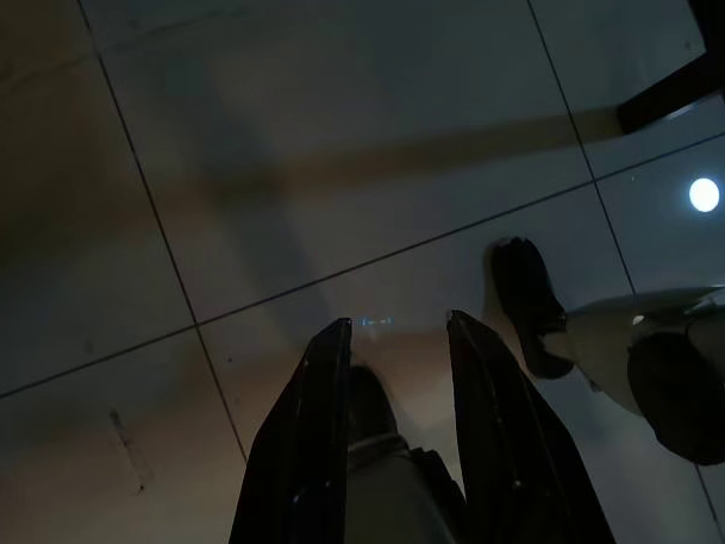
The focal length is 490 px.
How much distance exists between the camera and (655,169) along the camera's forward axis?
0.669 m

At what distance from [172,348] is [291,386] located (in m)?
0.588

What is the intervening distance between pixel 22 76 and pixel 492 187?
0.647 m

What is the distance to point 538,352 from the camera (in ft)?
2.137

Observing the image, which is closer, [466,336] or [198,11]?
[466,336]

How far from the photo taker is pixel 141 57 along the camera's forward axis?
2.110 ft

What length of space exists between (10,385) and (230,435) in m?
0.281

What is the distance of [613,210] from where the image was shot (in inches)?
26.15

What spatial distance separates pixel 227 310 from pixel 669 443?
0.495 m

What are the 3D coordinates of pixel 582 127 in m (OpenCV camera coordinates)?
(0.306, -0.200, 0.668)

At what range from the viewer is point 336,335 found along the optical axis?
0.339ft

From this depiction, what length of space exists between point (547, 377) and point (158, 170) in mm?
589

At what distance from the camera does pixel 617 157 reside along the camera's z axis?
667 millimetres

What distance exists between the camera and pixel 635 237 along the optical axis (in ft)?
2.178

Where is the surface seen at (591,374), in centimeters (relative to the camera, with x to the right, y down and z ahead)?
(21.9, 9.9, 46.3)

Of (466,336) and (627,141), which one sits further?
(627,141)

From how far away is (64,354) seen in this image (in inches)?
24.13

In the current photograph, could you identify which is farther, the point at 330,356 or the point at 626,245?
the point at 626,245

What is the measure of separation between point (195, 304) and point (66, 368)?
0.181 meters

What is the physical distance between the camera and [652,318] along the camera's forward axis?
35.6 cm

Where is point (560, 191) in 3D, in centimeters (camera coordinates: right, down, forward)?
(27.1, -11.1, 66.2)
